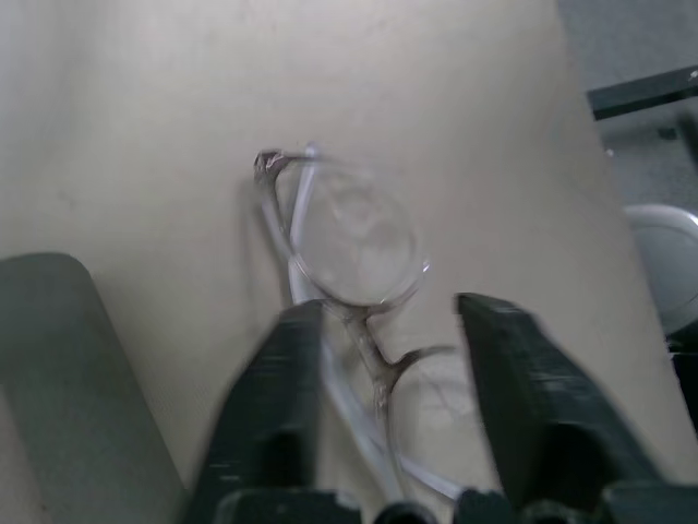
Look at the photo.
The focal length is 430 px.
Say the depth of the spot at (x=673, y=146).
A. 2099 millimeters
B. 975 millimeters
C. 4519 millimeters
B. 975 millimeters

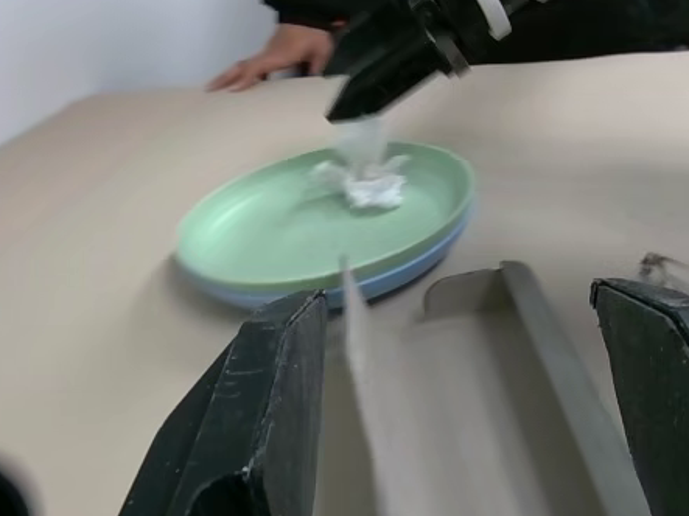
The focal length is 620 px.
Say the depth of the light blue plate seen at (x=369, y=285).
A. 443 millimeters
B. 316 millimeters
B. 316 millimeters

